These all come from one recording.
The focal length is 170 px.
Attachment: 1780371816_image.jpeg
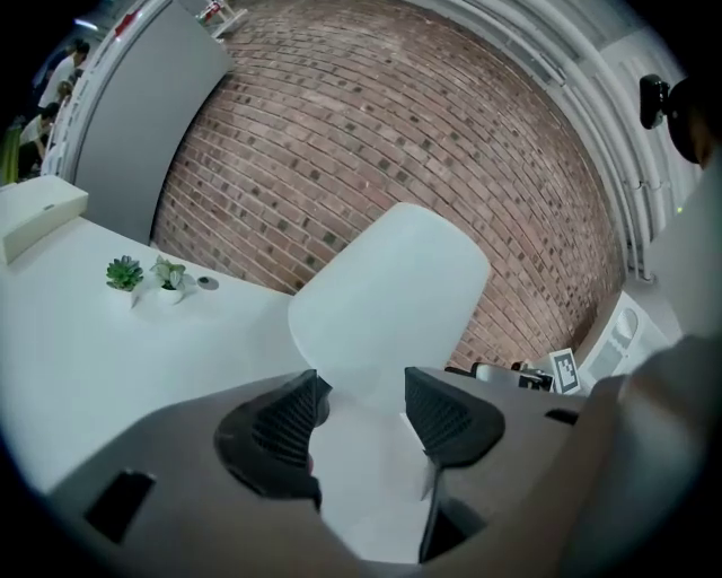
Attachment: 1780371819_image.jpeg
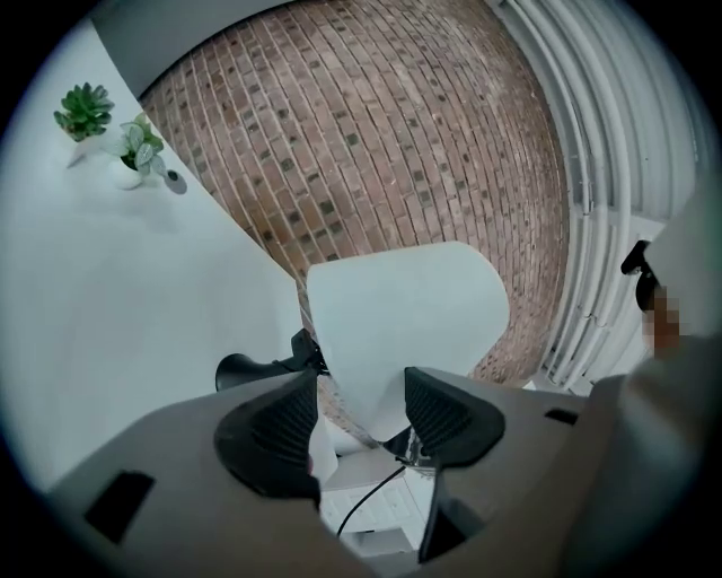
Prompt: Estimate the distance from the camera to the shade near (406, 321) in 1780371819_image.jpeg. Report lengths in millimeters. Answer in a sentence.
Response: The camera is 103 millimetres from the shade near (406, 321) in 1780371819_image.jpeg.

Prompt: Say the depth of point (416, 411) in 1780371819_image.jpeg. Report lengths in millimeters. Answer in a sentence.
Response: Its depth is about 82 millimetres.

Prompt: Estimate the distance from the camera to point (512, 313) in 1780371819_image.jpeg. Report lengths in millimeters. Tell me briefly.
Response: Roughly 922 millimetres from the viewpoint.

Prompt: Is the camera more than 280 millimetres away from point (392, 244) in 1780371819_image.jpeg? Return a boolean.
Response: true

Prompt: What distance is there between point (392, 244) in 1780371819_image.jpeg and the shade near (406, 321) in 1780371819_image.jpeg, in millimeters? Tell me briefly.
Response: Approximately 572 millimetres.

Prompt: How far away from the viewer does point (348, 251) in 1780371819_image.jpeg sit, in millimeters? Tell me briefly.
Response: Somewhere near 623 millimetres.

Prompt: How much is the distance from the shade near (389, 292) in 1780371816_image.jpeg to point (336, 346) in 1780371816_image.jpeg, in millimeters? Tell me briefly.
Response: Looks like 63 millimetres.

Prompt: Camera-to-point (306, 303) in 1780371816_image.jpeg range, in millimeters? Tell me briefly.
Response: Around 165 millimetres.

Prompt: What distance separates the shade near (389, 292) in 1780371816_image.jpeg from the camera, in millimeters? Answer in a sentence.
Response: It's 140 millimetres away.

